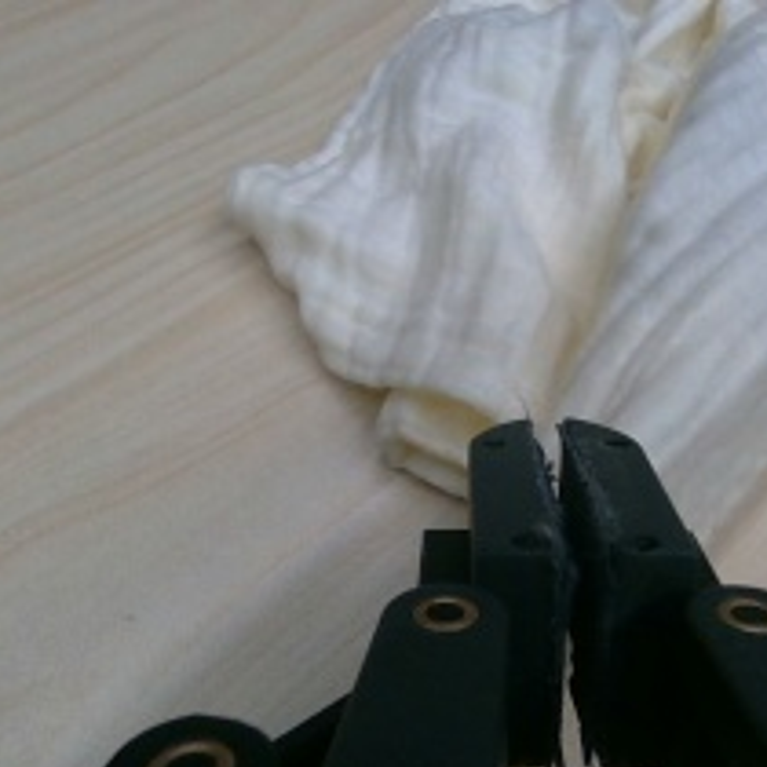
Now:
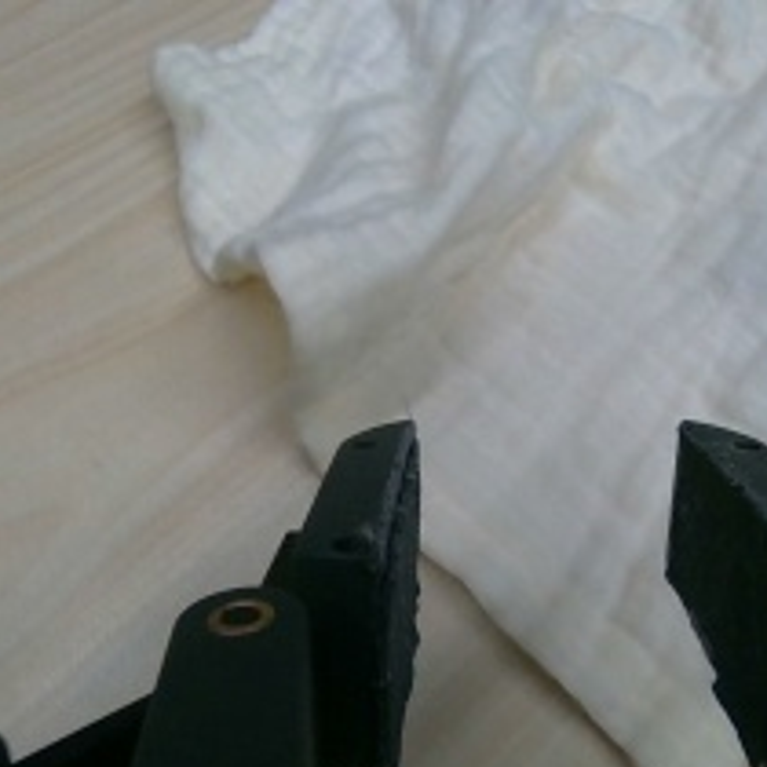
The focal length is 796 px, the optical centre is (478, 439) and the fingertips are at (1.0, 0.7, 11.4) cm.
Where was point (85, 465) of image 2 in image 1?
[120, 617]
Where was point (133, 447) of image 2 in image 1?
[178, 594]
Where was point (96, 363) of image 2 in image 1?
[135, 497]
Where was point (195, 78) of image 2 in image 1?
[283, 192]
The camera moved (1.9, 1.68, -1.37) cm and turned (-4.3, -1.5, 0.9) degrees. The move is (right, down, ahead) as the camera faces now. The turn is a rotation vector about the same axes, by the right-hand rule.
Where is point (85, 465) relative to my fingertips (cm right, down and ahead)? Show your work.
Same point in image 1: (120, 617)
Lens distortion: small
Without the rotation = (120, 617) rotated by (4.3, 1.5, -0.9) degrees = (152, 559)
Disparity in y = 559 - 465 = 94 px
Pixels from centre = 559 - 439 = 120 px
Depth = (focal length × move down - pixels from centre × move ahead) / disparity = (796 × 1.68 - 120 × (-1.37)) / 94 = (1337.28 - (-164.4)) / 94 = 1501.68 / 94 = 16.0 cm
Right of the camera = (x - centre x) × depth / focal length = (85 - 478) × 16.0 / 796 = -7.9 cm
Down from the camera = (y - centre y) × depth / focal length = (465 - 439) × 16.0 / 796 = 0.5 cm
Offset = (right, down, depth) - fingertips = (-7.9, 0.5, 16.0) - (1.0, 0.7, 11.4) = (-8.9, -0.2, 4.6) cm
Between the fingers? no
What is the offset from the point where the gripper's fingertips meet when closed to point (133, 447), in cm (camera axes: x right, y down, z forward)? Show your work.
Same point in image 1: (178, 594)
Lens distortion: small
Without the rotation = (178, 594) rotated by (4.3, 1.5, -0.9) degrees = (207, 536)
Disparity in y = 536 - 447 = 89 px
Pixels from centre = 536 - 439 = 97 px
Depth = (focal length × move down - pixels from centre × move ahead) / disparity = (796 × 1.68 - 97 × (-1.37)) / 89 = (1337.28 - (-132.89)) / 89 = 1470.17 / 89 = 16.5 cm
Right of the camera = (x - centre x) × depth / focal length = (133 - 478) × 16.5 / 796 = -7.2 cm
Down from the camera = (y - centre y) × depth / focal length = (447 - 439) × 16.5 / 796 = 0.2 cm
Offset = (right, down, depth) - fingertips = (-7.2, 0.2, 16.5) - (1.0, 0.7, 11.4) = (-8.2, -0.5, 5.1) cm
Between the fingers? no
